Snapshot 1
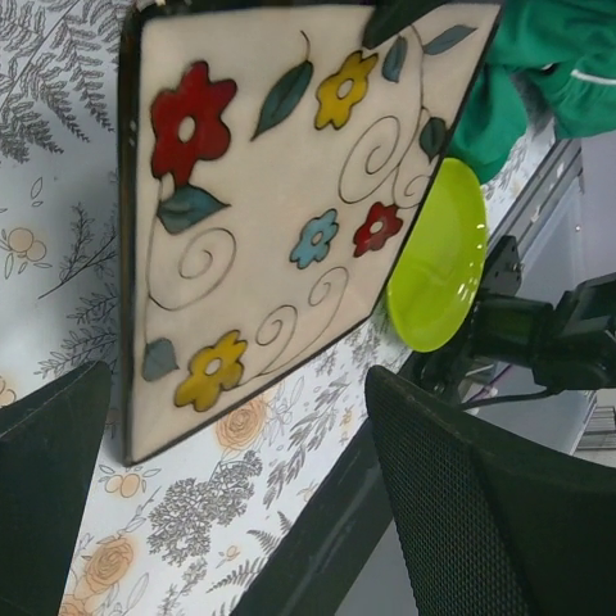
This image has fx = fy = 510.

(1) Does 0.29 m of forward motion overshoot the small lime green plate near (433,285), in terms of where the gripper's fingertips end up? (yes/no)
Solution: yes
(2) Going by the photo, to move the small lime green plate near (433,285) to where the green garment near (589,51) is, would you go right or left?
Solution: right
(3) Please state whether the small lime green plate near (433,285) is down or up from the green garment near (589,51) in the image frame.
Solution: down
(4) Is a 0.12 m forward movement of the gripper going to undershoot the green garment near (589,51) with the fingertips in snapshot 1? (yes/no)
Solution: yes
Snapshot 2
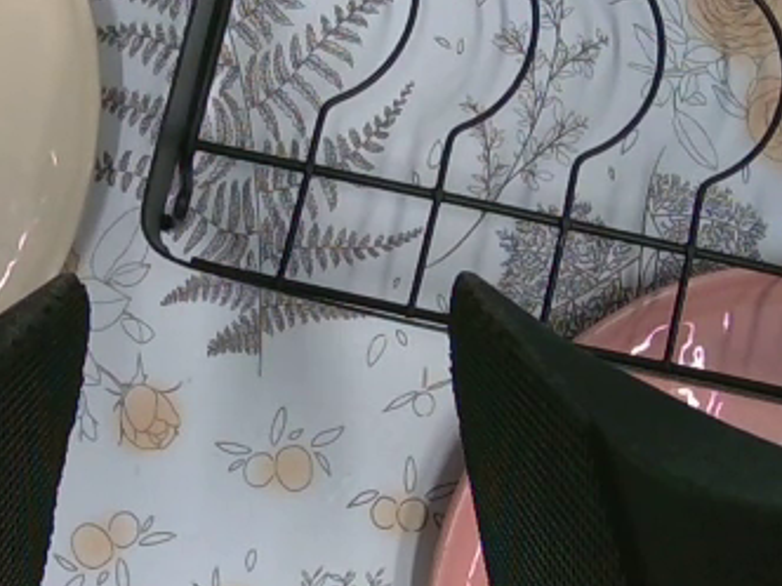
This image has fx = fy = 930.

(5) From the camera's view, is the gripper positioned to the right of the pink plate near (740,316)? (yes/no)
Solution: no
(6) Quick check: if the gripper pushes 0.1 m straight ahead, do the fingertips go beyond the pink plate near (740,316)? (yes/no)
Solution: yes
